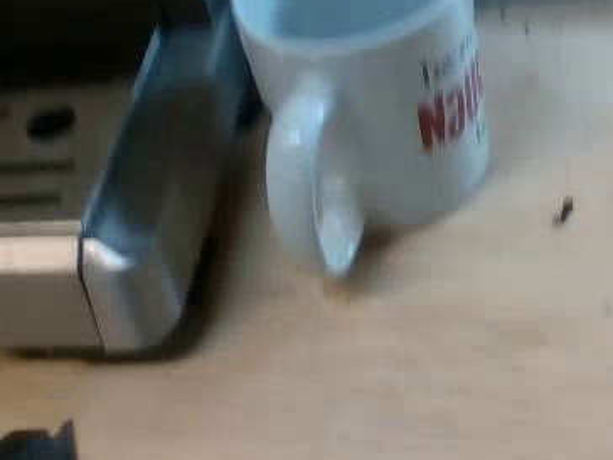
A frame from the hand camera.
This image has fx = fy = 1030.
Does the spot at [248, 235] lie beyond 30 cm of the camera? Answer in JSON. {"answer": true}
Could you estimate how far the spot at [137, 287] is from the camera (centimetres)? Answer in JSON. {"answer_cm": 34.3}
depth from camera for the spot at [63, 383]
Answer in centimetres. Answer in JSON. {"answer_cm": 37.4}
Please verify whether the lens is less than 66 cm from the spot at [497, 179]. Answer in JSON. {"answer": true}
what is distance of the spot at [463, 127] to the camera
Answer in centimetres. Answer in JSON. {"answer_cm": 36.3}
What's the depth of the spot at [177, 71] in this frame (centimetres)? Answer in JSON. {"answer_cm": 39.8}
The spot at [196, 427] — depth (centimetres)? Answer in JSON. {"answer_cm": 34.7}
